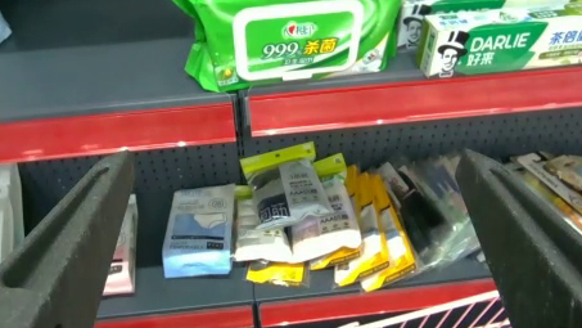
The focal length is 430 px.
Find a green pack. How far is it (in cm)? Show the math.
Position in the image: (477, 43)
Endpoints: (534, 8), (539, 67)
Size in pixels = √((539 − 534)² + (67 − 8)²) = 59 px
Actual size ≈ 5.8 cm
Depth = focal length × actual size / size in pixels = 430 × 5.8 / 59 = 42.3 cm
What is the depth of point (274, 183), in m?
0.814
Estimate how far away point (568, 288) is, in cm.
7.9
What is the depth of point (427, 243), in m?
0.751
